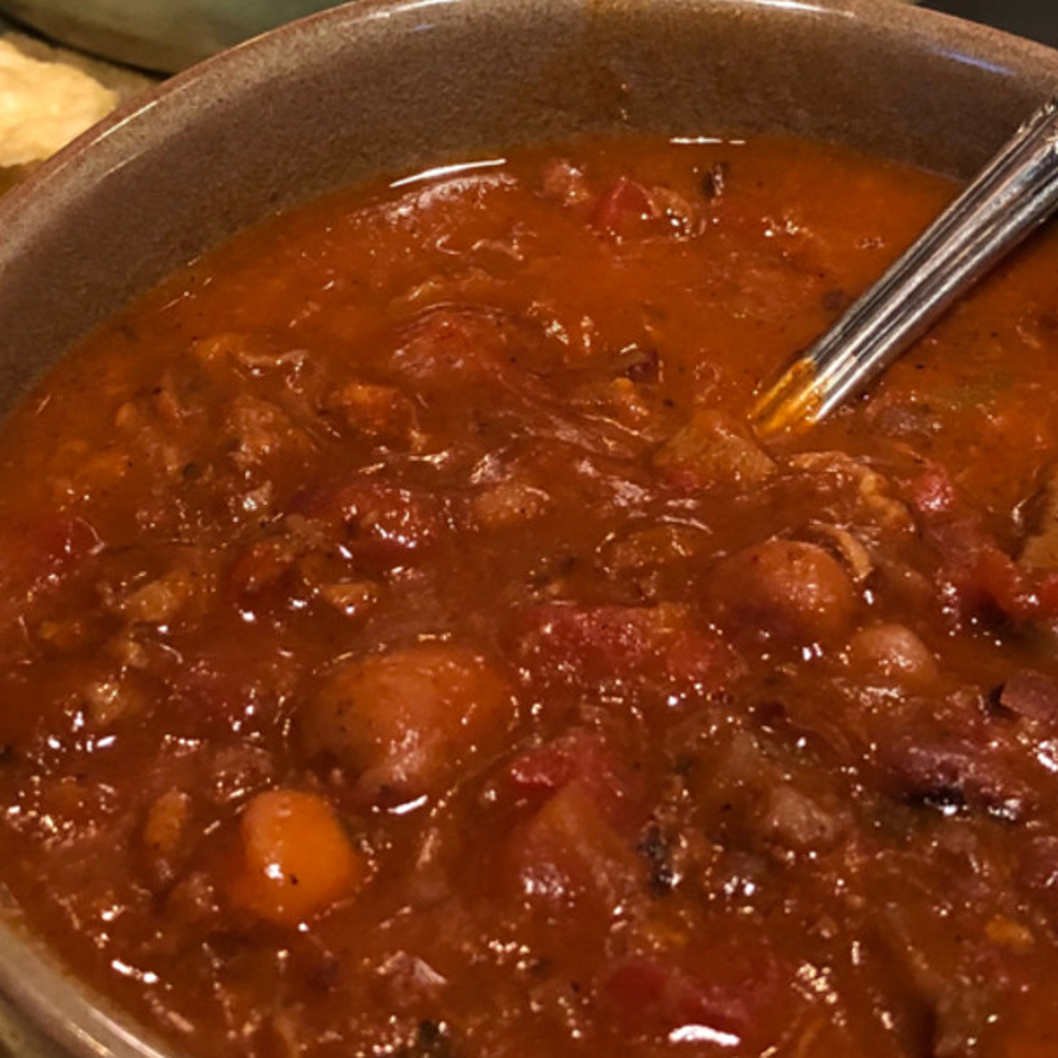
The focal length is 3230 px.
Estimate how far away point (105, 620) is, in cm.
25.1
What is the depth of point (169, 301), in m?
0.281
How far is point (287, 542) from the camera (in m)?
0.253
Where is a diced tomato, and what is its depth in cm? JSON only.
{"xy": [625, 649], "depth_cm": 24.6}
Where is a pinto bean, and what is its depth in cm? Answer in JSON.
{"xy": [406, 721], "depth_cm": 23.8}
